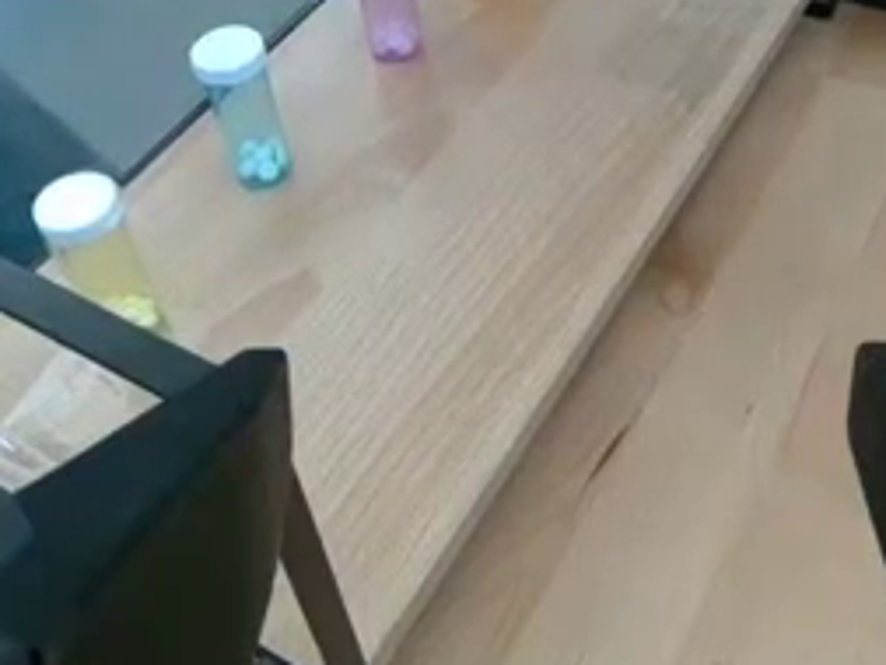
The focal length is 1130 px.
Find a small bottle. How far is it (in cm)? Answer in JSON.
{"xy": [229, 50], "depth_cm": 40.9}
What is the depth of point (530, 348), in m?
0.38
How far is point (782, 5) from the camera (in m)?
0.50
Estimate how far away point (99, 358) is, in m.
0.22
